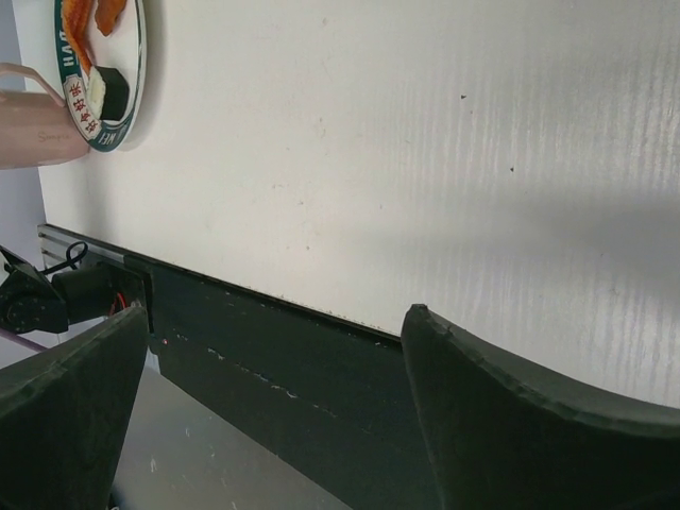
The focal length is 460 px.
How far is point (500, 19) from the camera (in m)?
0.187
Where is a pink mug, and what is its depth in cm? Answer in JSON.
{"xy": [20, 126], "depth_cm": 46.3}
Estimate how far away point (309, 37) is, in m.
0.263
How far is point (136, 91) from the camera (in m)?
0.379
